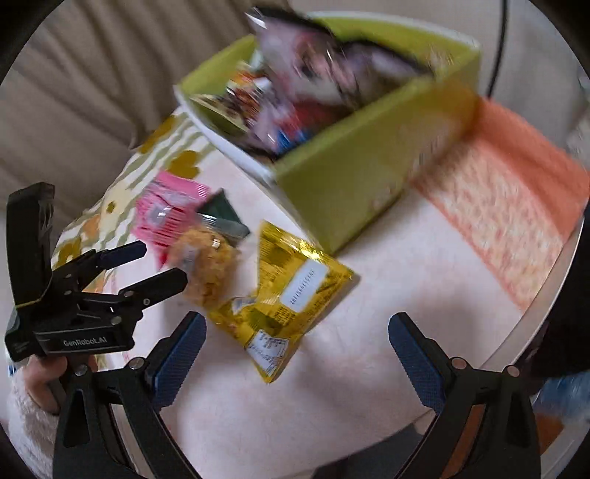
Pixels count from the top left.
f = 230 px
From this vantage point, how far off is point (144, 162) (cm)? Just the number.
75.5
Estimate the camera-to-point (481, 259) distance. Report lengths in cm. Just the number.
13.5
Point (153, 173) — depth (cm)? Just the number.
67.8
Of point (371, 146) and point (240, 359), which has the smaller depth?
point (371, 146)
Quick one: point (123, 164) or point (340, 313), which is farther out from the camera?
point (123, 164)
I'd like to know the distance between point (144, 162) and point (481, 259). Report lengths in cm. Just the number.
107.5
